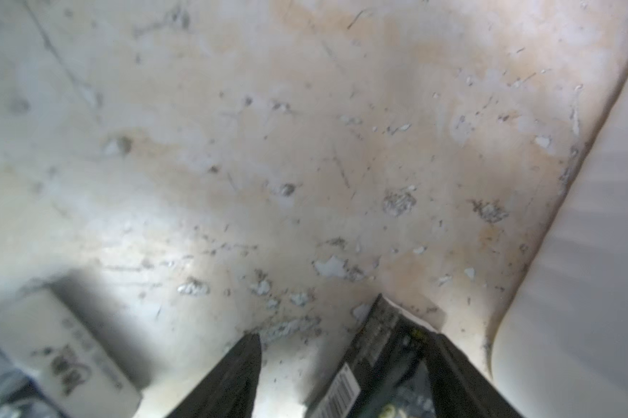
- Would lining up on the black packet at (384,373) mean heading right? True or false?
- True
